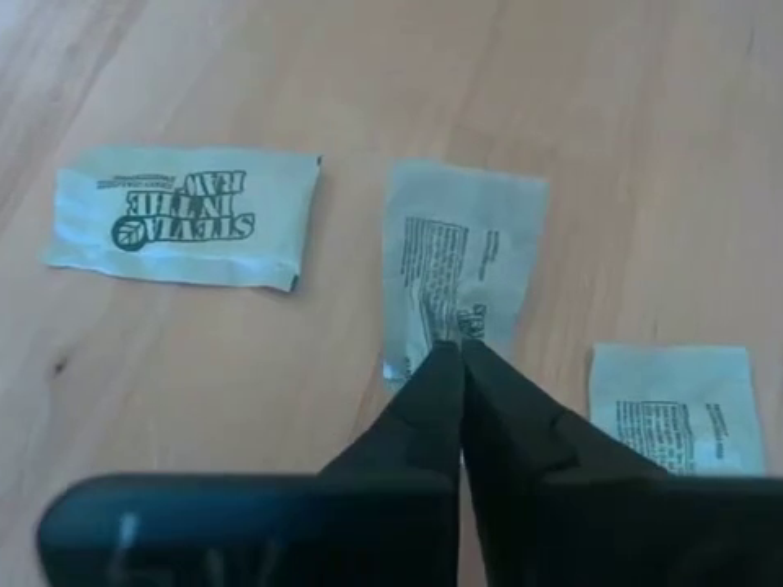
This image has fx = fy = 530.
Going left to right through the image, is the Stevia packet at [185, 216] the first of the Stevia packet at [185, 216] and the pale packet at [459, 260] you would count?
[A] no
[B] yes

[B]

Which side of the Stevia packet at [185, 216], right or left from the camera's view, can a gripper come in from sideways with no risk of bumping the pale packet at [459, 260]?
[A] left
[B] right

[A]

